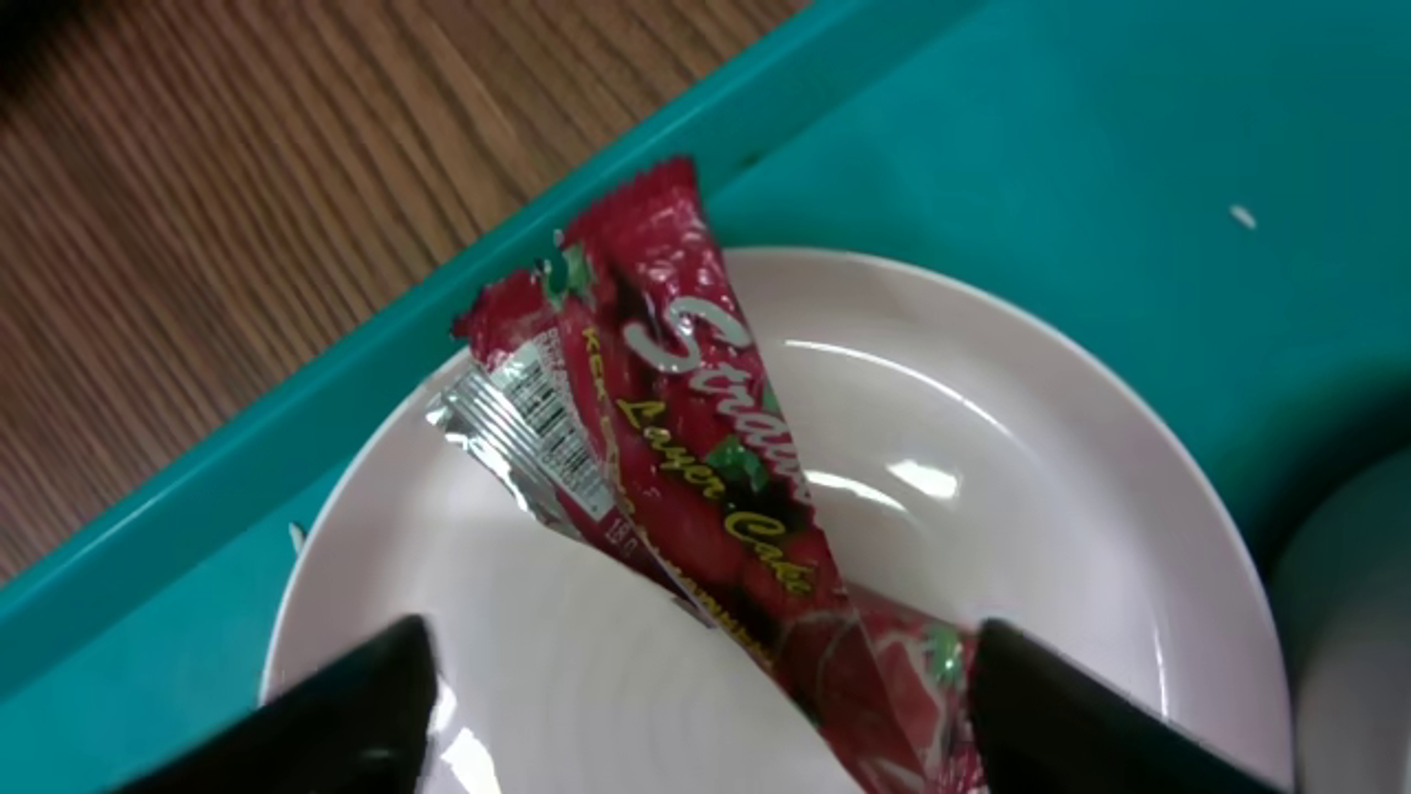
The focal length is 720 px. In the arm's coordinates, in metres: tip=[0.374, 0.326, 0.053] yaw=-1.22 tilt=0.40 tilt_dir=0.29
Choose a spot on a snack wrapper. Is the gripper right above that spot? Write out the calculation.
Snack wrapper: pixel (706, 508)
Going straight down, the gripper lands at: (696, 630)
Offset right in the picture ≈ 0.001 m
Offset up in the picture ≈ 0.019 m
Picture right, in the arm's axes = (cos(yaw), sin(yaw)) = (cos(-1.22), sin(-1.22)) = (0.344, -0.939)
Picture up, in the arm's axes = (-sin(yaw), cos(yaw)) = (0.939, 0.344)
Move = offset right × picture right + offset up × picture up = 0.001 × (0.344, -0.939) + 0.019 × (0.939, 0.344) = (0.018, 0.006) m
Goal = tip + move = (0.374, 0.326) + (0.018, 0.006) = (0.392, 0.332) m
Length of the move = √(0.018² + 0.006²) = 0.019 m
Lined up (within 0.02 m)? 0.019 < 0.02, so yes
